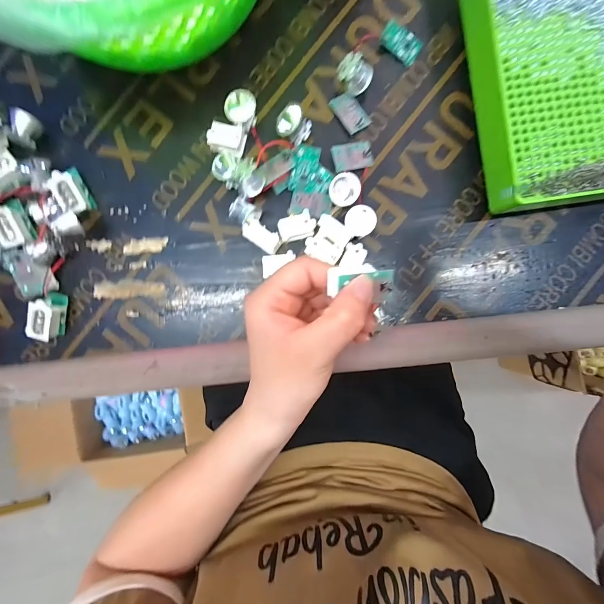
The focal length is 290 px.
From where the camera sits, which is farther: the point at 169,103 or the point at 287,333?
the point at 169,103

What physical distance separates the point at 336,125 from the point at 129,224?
189mm

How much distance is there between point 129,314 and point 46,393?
9.0cm

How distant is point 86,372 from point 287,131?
0.246 m

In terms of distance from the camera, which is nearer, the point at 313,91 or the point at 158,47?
the point at 158,47

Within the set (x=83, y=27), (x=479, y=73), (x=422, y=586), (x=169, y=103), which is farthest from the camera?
(x=169, y=103)

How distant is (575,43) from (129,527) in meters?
0.529

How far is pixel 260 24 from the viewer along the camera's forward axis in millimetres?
240

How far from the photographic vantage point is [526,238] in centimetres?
24.1

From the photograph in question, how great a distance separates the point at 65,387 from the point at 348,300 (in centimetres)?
24.0

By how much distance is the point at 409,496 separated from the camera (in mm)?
272

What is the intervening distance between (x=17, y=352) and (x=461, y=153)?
15.75 inches

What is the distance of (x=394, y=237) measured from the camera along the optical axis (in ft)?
0.795

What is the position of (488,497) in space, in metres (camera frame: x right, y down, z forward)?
(0.217, 0.227, 0.343)

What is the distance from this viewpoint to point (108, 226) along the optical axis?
24.3 cm

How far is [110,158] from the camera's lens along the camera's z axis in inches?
9.57

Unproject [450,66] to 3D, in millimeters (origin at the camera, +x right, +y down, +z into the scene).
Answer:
(121, -191, 239)

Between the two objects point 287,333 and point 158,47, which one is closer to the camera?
point 287,333

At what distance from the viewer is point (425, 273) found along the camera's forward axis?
241 mm

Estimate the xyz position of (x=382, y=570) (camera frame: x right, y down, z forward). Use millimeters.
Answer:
(50, 168, 185)

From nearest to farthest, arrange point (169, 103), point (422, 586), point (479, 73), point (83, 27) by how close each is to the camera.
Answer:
1. point (83, 27)
2. point (422, 586)
3. point (479, 73)
4. point (169, 103)

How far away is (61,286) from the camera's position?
9.61 inches

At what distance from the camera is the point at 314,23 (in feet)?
0.794
